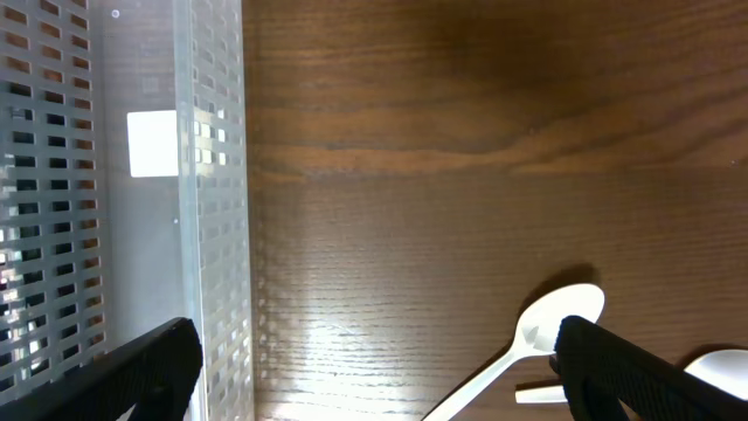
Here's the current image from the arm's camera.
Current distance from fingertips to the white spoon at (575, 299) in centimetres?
19.8 cm
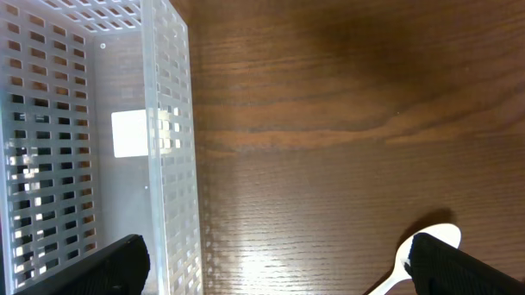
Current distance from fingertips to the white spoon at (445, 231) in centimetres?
20.7 cm
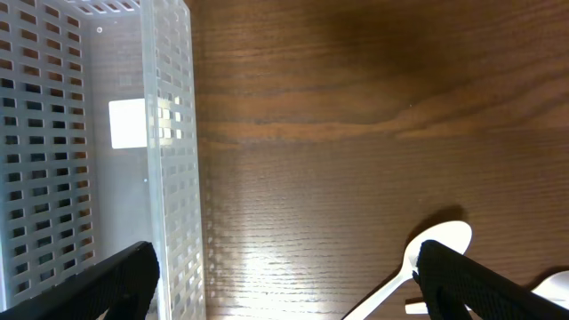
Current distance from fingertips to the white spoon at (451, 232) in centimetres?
20.3 cm
